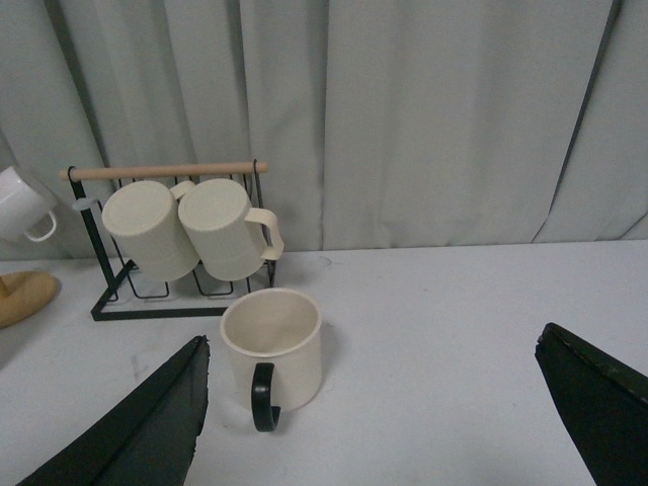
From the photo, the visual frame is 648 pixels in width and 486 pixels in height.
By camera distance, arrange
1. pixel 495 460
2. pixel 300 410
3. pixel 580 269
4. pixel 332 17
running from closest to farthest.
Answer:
pixel 495 460
pixel 300 410
pixel 332 17
pixel 580 269

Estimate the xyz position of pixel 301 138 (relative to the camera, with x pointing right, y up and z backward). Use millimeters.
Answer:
(-30, 143, -527)

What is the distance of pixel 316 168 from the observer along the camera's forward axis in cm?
55.2

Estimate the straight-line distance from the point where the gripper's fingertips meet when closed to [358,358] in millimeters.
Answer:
360

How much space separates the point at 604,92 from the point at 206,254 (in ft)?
1.685

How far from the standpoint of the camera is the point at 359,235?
625 millimetres

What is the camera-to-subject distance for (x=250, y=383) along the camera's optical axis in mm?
360

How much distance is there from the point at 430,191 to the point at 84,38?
0.476 m

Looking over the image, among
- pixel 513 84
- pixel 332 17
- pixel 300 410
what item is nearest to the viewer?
pixel 300 410

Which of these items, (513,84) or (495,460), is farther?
(513,84)

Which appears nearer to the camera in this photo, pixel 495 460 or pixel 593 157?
pixel 495 460

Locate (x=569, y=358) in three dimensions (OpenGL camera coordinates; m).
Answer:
(0.053, -0.024, -0.087)

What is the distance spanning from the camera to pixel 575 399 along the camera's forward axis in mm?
86

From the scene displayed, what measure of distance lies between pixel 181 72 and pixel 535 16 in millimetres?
405

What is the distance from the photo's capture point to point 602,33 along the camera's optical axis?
1.491 ft

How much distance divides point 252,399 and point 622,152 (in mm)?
561

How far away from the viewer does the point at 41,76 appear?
1.537 ft

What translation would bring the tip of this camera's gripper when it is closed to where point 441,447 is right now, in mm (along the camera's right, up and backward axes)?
(96, -154, -254)

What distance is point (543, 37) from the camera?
1.501ft

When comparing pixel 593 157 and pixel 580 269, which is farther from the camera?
pixel 580 269

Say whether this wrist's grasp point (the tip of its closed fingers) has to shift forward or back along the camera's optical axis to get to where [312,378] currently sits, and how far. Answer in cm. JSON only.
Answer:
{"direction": "forward", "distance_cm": 28.5}

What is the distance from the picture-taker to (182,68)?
1.509 ft

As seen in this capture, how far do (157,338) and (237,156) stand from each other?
0.250 meters

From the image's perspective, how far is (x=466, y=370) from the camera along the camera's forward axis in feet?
1.409

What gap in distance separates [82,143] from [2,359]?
0.277 metres

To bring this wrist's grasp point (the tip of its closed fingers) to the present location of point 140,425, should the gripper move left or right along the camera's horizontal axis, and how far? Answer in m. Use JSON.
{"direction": "left", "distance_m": 0.040}

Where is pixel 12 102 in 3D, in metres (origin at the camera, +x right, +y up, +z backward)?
(-0.377, 0.176, -0.483)
